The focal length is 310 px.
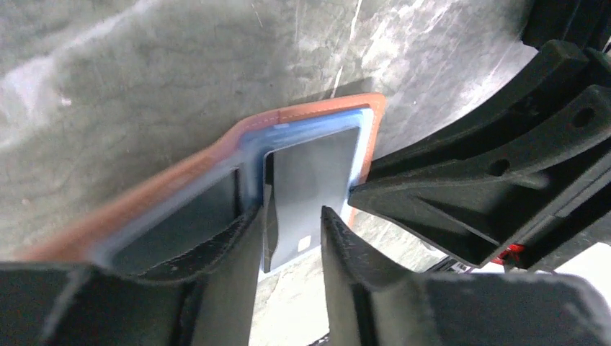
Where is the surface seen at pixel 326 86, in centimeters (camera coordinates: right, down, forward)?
(1.0, -4.2, 14.6)

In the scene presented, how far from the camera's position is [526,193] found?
5.61 inches

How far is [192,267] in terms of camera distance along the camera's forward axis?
0.249 ft

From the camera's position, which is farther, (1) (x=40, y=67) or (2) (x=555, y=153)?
(2) (x=555, y=153)

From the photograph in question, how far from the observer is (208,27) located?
0.330 feet

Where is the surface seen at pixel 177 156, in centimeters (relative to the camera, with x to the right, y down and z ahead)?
(-4.8, -0.7, 11.7)

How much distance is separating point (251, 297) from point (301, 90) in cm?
9.0

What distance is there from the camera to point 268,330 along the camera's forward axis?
9.64 inches

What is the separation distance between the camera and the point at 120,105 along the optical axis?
0.317 feet

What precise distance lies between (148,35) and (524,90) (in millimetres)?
156

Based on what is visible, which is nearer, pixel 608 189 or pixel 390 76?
pixel 608 189

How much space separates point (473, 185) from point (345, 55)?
0.09m

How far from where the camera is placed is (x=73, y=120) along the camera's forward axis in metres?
0.09

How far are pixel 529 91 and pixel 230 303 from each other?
0.496ft

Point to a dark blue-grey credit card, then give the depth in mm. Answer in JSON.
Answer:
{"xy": [310, 181], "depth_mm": 159}

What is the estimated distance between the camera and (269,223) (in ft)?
0.52

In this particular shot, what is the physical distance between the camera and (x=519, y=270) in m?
0.16

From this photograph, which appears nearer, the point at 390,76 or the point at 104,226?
the point at 104,226
